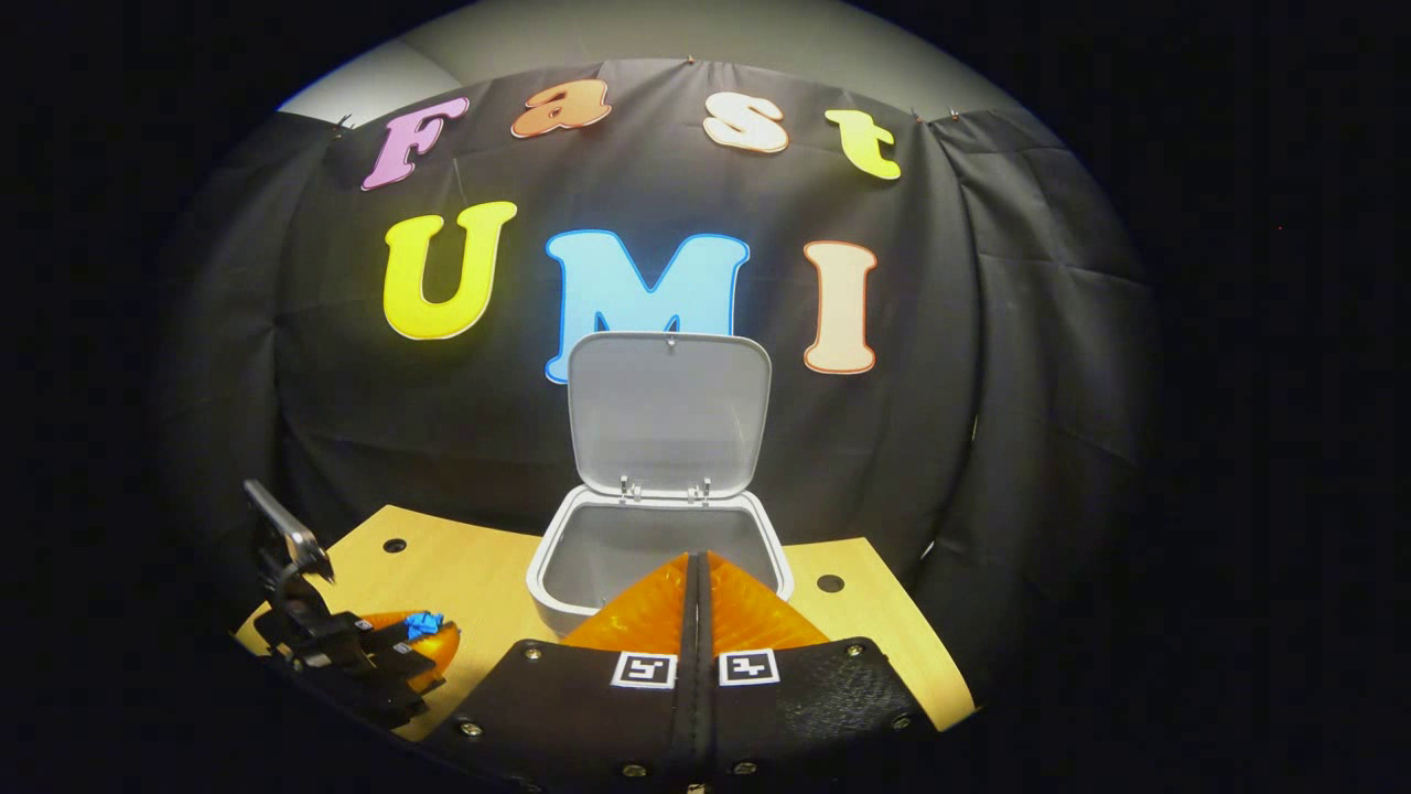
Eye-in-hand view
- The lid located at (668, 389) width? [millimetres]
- 196 millimetres
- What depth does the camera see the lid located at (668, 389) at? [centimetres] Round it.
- 34 centimetres
